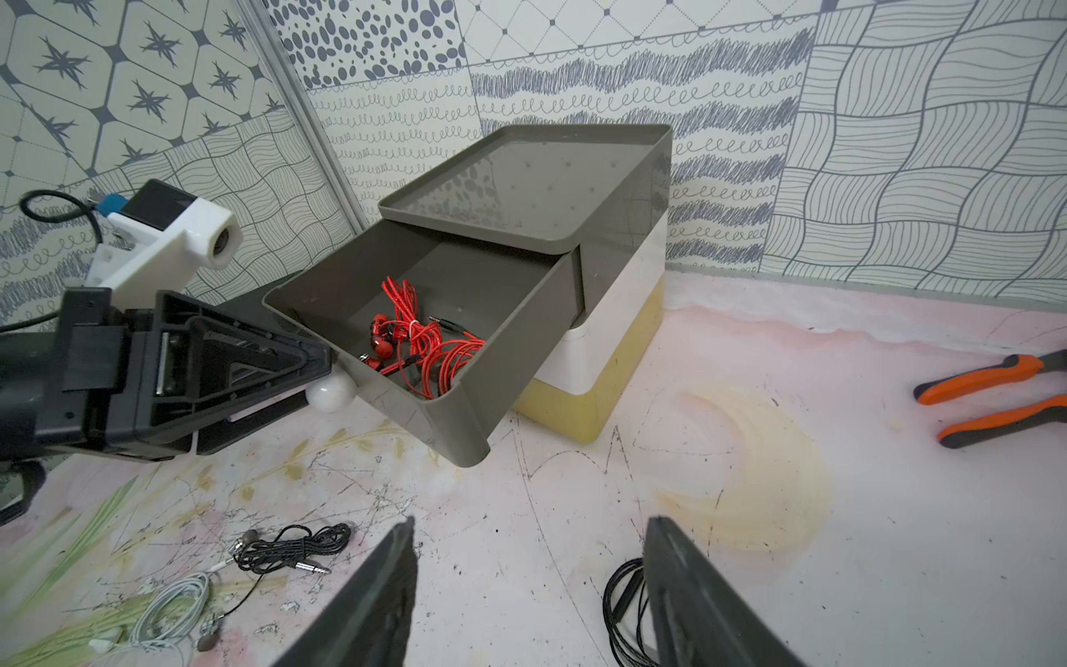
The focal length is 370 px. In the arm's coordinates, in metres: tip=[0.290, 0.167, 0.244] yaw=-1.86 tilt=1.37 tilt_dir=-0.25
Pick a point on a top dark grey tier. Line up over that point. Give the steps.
Top dark grey tier: pixel (508, 346)
Going straight down, the gripper lands: below the picture
Gap right in the picture ≈ -0.019 m
Gap up in the picture ≈ 0.113 m
Picture right, in the arm's axes = (cos(yaw), sin(yaw)) = (cos(-1.86), sin(-1.86)) = (-0.285, -0.958)
Picture up, in the arm's axes = (-sin(yaw), cos(yaw)) = (0.958, -0.285)
Move = gap right × picture right + gap up × picture up = -0.019 × (-0.285, -0.958) + 0.113 × (0.958, -0.285) = (0.114, -0.014) m
Target = tip + move = (0.290, 0.167) + (0.114, -0.014) = (0.404, 0.153) m
Distance to move = √(0.114² + (-0.014)²) = 0.115 m
Lined up to begin with (within 0.02 m)? 0.115 ≥ 0.02, so no
